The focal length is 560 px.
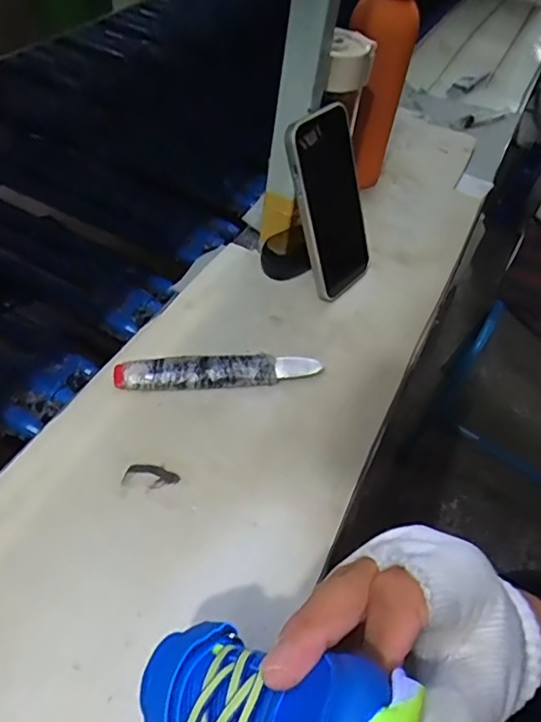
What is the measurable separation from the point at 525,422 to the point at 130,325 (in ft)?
4.81

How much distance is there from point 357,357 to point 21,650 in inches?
12.70

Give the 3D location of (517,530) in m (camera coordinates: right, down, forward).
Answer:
(0.548, 0.376, 1.237)

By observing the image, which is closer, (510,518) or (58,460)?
(58,460)

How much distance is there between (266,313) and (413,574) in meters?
0.32

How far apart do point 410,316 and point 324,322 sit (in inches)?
3.51

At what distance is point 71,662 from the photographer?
311 mm

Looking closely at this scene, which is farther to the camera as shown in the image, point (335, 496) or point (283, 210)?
point (283, 210)

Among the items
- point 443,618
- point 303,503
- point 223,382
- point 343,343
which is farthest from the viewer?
point 343,343

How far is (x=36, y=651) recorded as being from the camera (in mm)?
312

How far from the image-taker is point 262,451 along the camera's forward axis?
416 mm

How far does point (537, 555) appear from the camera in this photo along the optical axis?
1.23m

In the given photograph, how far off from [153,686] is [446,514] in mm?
1107

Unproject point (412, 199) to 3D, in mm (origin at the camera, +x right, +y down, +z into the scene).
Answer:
(176, -200, 690)

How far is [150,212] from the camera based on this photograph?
26.67 inches

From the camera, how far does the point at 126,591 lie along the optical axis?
34.0 cm

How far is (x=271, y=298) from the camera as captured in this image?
0.52 meters

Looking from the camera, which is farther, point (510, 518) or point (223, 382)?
point (510, 518)

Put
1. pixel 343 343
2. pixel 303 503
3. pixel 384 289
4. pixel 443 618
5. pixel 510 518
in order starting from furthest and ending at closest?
1. pixel 510 518
2. pixel 384 289
3. pixel 343 343
4. pixel 303 503
5. pixel 443 618

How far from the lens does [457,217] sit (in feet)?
2.33

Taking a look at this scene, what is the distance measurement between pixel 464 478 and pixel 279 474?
113.7 cm

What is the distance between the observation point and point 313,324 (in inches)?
19.97

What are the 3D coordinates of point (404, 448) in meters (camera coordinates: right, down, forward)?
(0.342, 0.222, 1.418)
